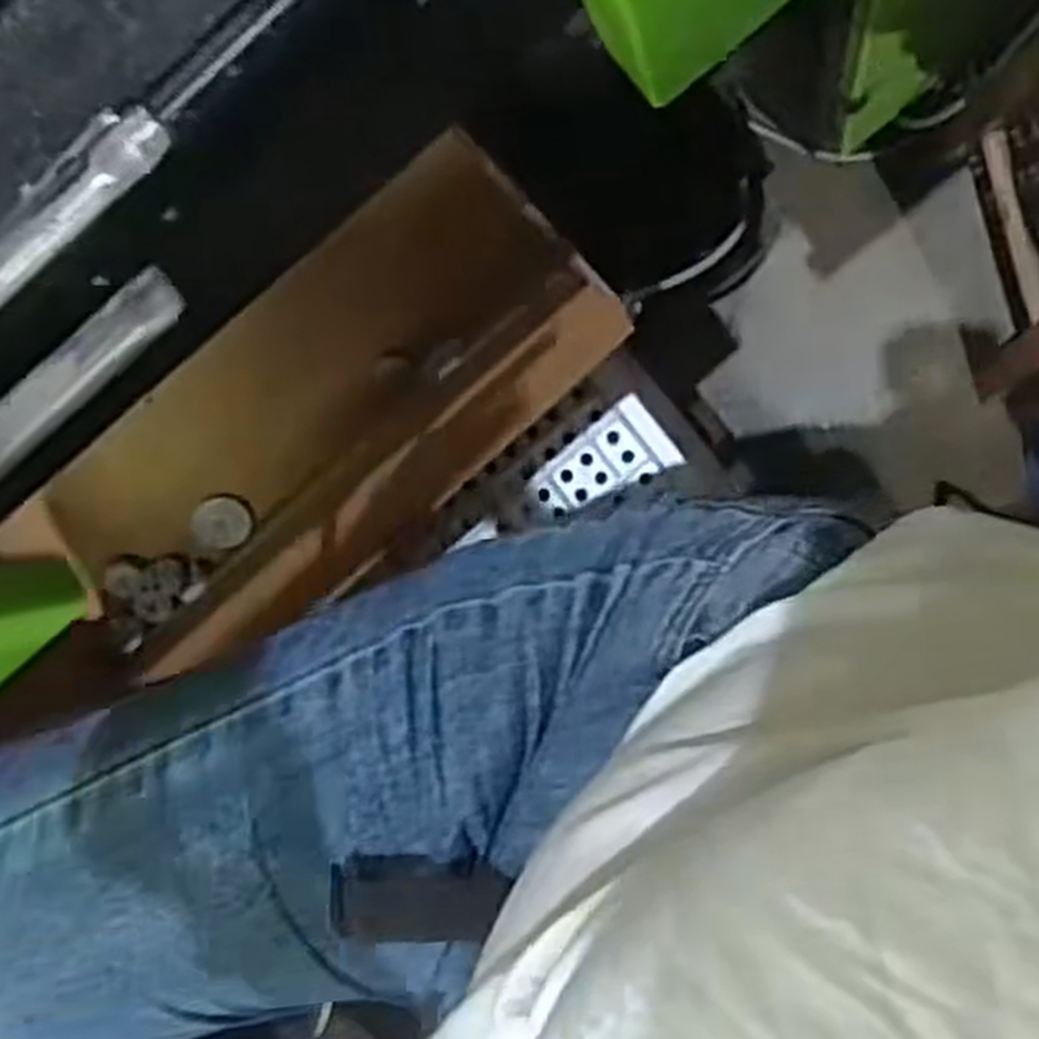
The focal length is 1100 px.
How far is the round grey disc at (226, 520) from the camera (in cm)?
84.4
